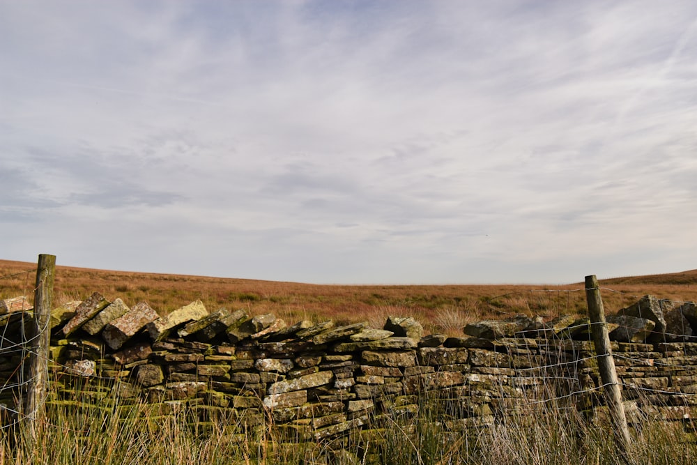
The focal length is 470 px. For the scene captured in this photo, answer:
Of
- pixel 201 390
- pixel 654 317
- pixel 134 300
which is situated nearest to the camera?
pixel 201 390

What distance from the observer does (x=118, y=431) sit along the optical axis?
4648mm

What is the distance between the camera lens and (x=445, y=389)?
530 centimetres

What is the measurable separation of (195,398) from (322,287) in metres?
21.2

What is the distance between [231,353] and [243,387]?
442 millimetres

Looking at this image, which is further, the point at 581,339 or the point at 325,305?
the point at 325,305

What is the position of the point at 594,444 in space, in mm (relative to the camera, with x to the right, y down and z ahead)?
(2303, 1986, 4445)

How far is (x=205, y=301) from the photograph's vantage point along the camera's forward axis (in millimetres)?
14547

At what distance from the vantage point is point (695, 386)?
604 cm

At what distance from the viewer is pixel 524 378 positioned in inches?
204

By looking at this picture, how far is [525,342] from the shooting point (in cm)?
559

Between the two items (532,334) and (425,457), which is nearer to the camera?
(425,457)

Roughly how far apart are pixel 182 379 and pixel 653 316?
229 inches

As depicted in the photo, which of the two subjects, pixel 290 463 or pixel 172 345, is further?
pixel 172 345

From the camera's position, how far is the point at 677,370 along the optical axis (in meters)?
6.09

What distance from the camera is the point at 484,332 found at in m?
5.73

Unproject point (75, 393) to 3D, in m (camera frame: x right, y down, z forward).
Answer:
(-2.93, 1.73, 5.09)

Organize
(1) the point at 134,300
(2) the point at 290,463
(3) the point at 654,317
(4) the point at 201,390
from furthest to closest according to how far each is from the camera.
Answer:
(1) the point at 134,300
(3) the point at 654,317
(4) the point at 201,390
(2) the point at 290,463

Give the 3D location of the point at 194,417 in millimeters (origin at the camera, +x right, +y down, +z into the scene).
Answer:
(-1599, 1922, 4934)

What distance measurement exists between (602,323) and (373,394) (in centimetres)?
269

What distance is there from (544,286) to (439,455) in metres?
27.3

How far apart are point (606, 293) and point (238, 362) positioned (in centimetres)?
1992

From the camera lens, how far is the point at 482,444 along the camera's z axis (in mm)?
4117
